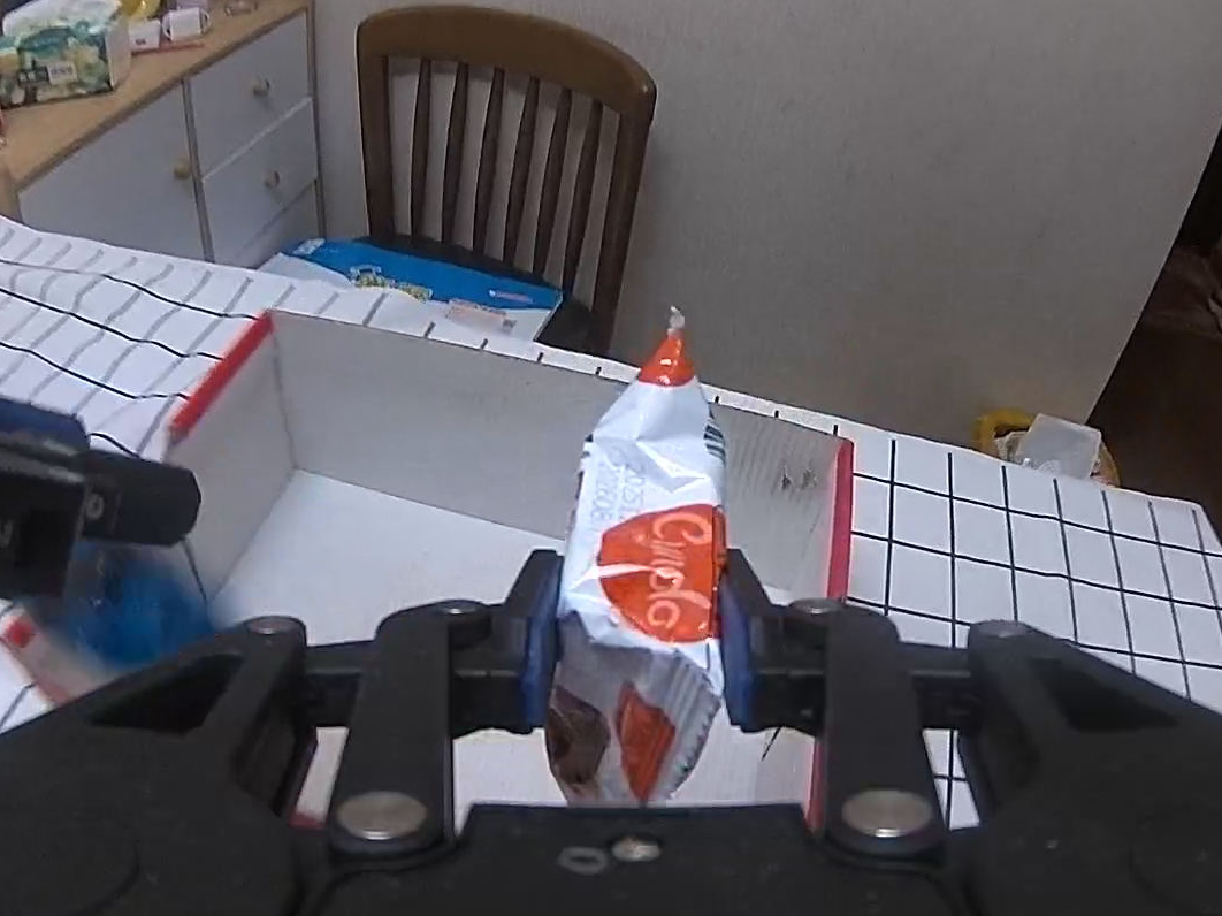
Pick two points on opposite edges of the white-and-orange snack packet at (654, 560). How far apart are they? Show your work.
True span: about 2.4 cm
Endpoints: (566, 551), (722, 567)
Span in pixels = sqrt((722 - 566)^2 + (567 - 551)^2) = 157 px
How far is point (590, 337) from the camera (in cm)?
116.7
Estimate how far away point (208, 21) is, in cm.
92.4
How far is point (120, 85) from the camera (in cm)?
78.4
